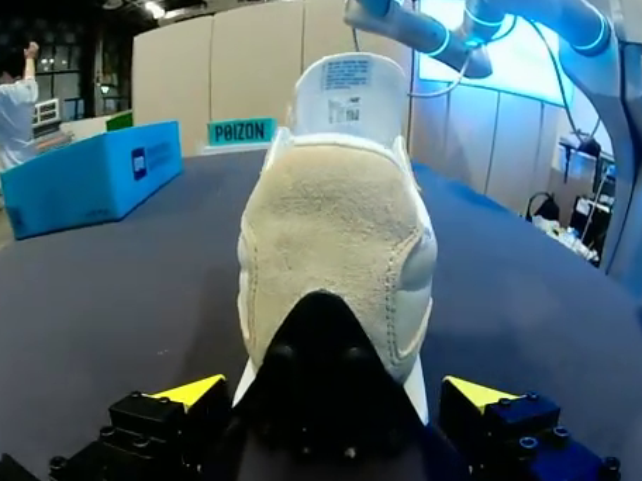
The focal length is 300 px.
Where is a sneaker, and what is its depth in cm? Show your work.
Position in the image: (337, 241)
Edges: (241, 224), (435, 237)
Size in pixels = sqrt((435 - 241)^2 + (237 - 224)^2) = 194 px
Real size: about 6.8 cm
Depth = focal length * real size / size in pixels = 300 * 6.8 / 194 = 10.5 cm
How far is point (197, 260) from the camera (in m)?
0.266
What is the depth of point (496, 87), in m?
1.408
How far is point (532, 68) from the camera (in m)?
1.212
